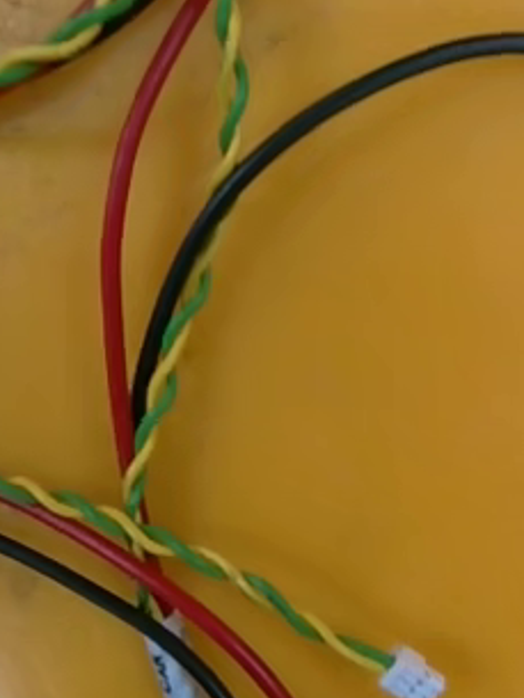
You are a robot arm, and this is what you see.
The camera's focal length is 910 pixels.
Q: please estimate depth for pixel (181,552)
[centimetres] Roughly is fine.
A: 9 cm
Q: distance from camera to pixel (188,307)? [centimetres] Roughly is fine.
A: 9 cm
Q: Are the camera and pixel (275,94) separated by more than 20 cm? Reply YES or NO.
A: NO
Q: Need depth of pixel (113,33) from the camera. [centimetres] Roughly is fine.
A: 9 cm
